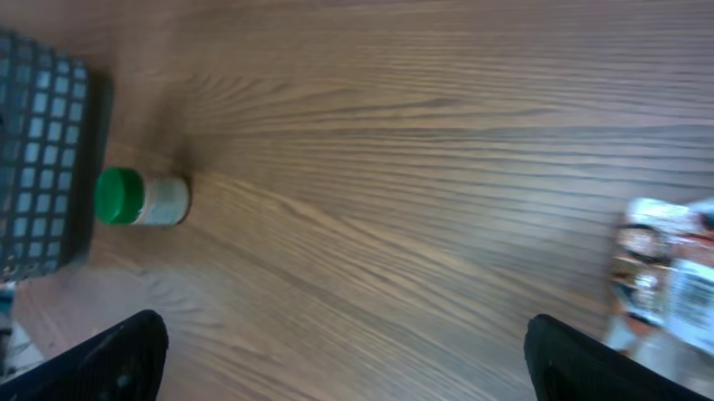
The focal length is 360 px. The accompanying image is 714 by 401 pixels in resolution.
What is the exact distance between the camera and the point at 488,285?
266 mm

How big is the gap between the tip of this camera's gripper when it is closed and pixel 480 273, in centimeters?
20.1

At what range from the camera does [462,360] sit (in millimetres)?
272

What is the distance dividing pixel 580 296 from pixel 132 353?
254mm

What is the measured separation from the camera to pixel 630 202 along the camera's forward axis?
22.6cm

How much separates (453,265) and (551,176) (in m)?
0.096

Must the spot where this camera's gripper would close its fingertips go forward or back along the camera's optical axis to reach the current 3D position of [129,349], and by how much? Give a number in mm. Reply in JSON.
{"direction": "back", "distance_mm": 18}

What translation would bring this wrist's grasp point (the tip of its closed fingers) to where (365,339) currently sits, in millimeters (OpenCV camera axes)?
(10, 88, 221)

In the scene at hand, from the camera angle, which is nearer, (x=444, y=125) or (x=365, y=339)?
(x=444, y=125)

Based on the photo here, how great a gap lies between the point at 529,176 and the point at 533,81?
0.070 metres

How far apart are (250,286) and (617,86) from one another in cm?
36.9

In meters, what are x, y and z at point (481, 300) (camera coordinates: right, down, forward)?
(0.095, 0.075, 0.268)

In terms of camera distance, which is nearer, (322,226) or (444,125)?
(444,125)

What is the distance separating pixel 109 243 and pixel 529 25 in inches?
24.92

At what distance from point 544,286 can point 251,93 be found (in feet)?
1.171

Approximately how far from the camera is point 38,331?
68.4 cm

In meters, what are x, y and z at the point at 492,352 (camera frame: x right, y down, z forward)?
(0.101, 0.112, 0.261)

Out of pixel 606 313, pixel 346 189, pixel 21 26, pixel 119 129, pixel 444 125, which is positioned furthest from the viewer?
pixel 21 26

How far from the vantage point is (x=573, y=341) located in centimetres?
7.8

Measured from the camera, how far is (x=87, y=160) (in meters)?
0.594

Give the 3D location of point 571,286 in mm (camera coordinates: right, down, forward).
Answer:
(145, 58, 239)

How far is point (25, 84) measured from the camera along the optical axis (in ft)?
1.619

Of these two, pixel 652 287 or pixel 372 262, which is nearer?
pixel 652 287

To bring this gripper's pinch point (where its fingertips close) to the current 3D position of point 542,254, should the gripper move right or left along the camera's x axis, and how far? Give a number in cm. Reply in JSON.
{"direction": "right", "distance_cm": 13.1}

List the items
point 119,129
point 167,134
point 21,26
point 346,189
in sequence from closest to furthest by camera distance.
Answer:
point 346,189, point 167,134, point 119,129, point 21,26

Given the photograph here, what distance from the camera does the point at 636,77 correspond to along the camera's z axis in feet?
0.754

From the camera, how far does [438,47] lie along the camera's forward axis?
0.303 metres
